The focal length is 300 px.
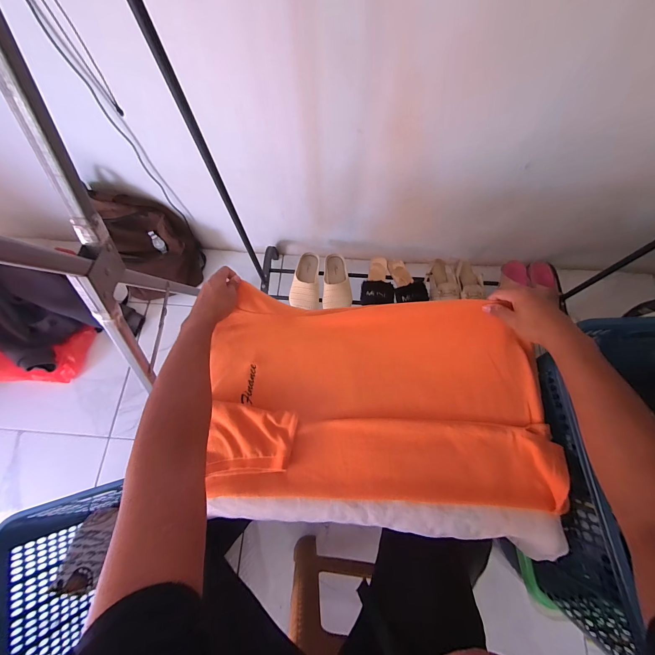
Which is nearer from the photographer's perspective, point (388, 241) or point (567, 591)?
point (567, 591)

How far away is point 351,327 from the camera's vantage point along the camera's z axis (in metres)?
0.595

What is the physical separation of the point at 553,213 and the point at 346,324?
90.7 cm

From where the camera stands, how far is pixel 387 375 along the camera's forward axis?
560 millimetres

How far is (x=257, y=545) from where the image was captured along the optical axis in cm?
119.1

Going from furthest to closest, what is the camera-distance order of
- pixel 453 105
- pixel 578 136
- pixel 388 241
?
pixel 388 241 > pixel 578 136 > pixel 453 105

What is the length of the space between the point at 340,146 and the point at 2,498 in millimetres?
1602

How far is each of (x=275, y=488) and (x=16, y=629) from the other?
76.0 cm

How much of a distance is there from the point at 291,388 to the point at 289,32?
67.1cm

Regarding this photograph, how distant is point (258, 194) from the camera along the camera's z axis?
0.959m

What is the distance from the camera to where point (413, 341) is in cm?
57.2

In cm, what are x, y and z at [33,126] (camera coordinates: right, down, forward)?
(-27.1, -18.6, 28.1)

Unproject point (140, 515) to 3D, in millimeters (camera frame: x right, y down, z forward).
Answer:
(-162, 163, 265)

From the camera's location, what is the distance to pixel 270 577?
105.7cm

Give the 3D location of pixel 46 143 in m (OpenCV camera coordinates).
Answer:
(-0.272, -0.178, 0.295)

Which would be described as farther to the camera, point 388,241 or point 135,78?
point 388,241

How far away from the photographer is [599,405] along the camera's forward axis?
0.385 meters

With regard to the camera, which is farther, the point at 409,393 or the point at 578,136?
the point at 578,136

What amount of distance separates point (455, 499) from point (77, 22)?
3.796 ft

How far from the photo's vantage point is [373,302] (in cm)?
105.2

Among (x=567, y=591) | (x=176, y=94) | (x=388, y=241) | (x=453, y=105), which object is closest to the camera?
(x=176, y=94)

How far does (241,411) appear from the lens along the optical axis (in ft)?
1.684

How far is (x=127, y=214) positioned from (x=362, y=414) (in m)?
1.033
